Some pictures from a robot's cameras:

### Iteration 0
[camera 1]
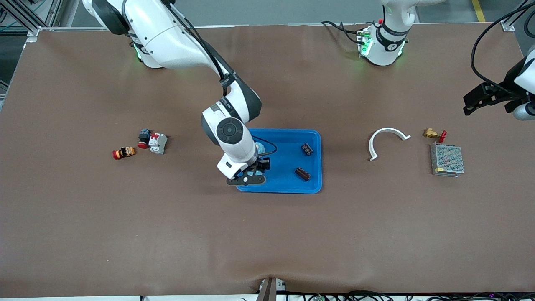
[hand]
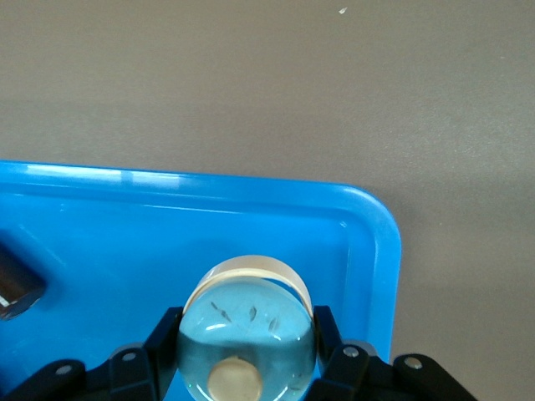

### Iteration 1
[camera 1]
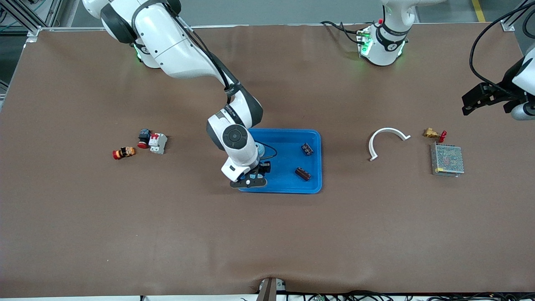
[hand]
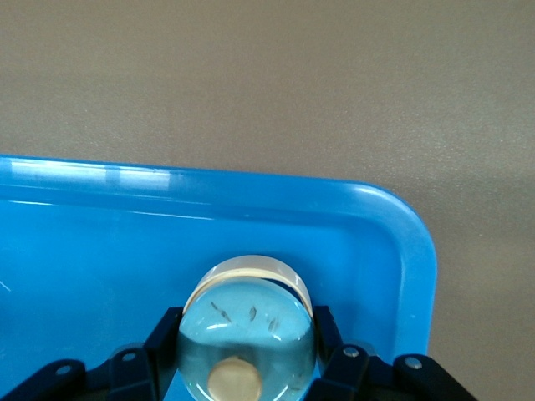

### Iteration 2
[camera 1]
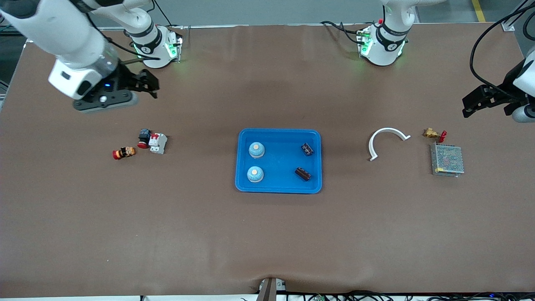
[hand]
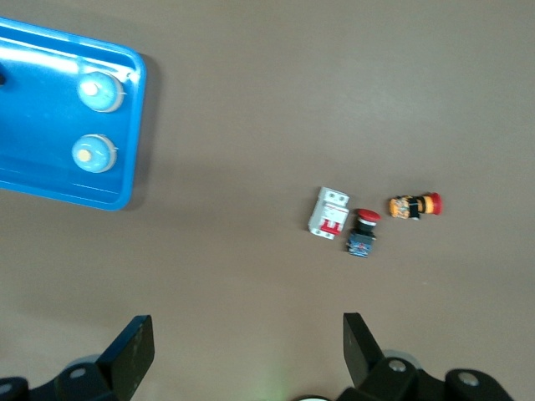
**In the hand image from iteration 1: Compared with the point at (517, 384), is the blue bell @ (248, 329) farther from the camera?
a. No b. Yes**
a.

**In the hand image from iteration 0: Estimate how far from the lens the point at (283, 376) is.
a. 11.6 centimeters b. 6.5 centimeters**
a.

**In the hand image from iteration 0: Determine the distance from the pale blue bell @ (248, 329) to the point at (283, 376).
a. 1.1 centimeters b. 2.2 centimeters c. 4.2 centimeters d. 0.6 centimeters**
b.

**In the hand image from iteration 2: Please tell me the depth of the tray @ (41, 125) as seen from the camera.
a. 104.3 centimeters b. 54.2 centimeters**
b.

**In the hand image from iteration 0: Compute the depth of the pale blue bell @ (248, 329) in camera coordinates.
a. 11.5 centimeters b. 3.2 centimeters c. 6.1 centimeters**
a.

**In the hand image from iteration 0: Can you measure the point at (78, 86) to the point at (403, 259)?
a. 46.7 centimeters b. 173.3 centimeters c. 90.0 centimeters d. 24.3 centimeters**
d.

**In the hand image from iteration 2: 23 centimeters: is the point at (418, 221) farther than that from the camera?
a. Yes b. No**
a.

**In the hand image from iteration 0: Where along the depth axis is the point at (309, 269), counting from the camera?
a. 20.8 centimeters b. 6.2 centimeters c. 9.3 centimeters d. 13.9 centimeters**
a.

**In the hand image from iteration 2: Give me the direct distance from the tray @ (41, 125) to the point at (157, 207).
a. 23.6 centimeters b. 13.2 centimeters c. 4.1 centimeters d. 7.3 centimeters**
a.

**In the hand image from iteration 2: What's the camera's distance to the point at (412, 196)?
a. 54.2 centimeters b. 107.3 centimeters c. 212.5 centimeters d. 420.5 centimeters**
a.

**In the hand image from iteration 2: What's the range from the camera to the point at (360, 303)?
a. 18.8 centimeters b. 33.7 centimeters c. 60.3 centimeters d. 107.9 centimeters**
c.

